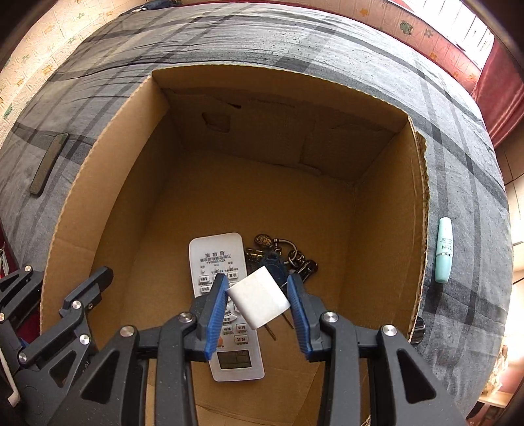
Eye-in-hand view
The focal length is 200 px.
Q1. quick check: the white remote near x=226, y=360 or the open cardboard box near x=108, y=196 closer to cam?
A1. open cardboard box

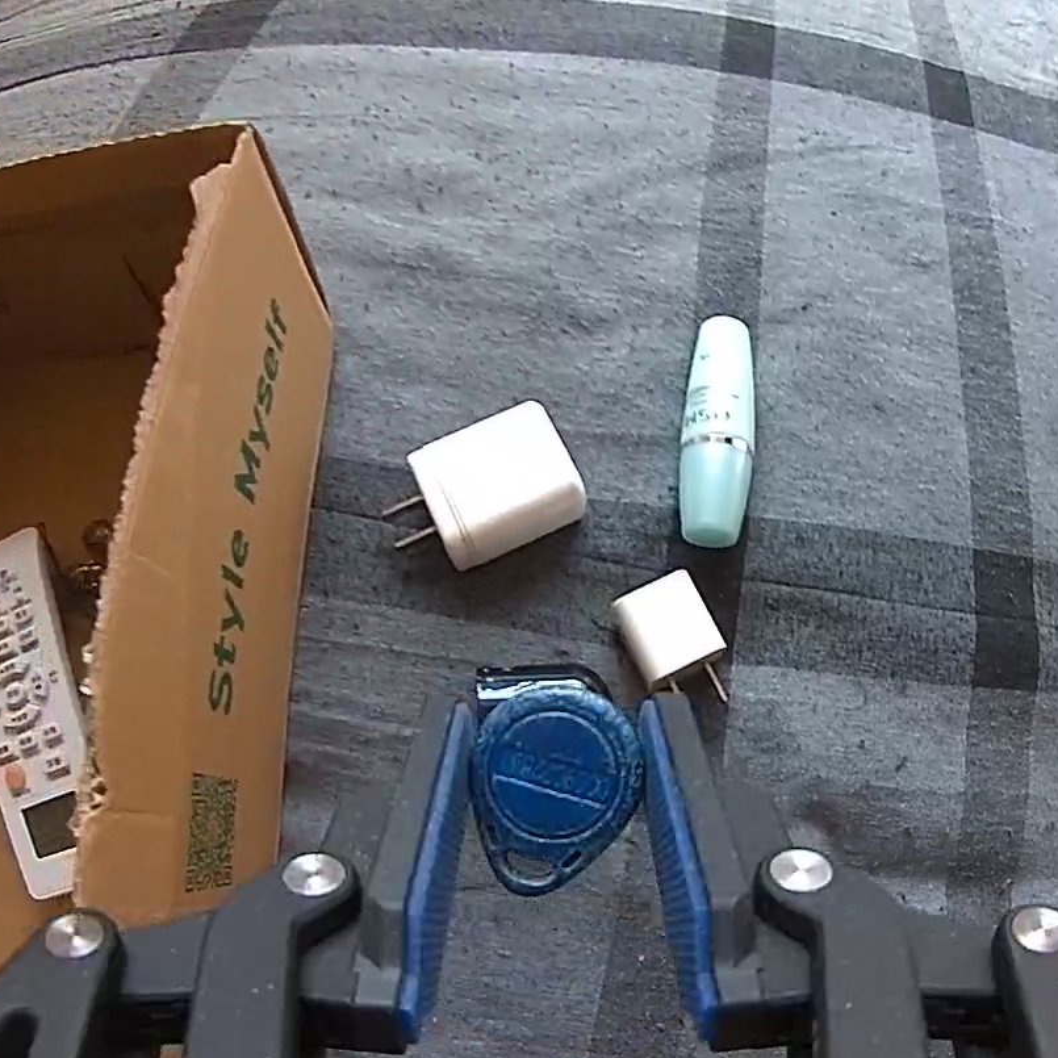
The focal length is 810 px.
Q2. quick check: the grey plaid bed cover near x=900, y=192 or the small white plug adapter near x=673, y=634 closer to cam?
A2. small white plug adapter

